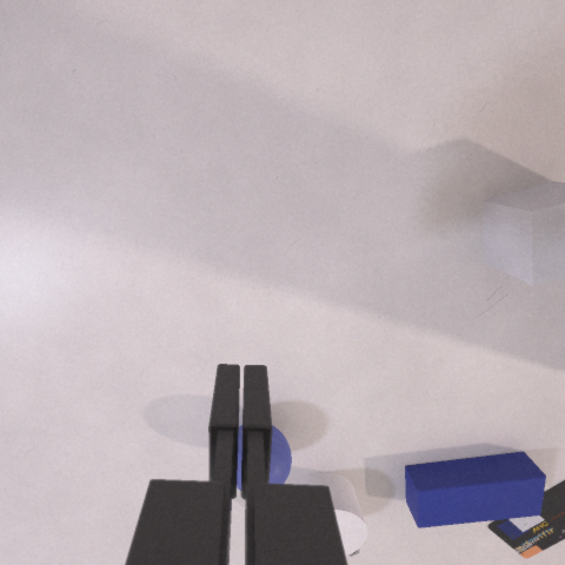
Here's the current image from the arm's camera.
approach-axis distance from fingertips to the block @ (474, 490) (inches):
3
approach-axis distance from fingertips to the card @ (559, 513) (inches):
4
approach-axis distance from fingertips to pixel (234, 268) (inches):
4
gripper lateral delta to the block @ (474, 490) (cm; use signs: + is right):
15
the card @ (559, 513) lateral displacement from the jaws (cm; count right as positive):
24
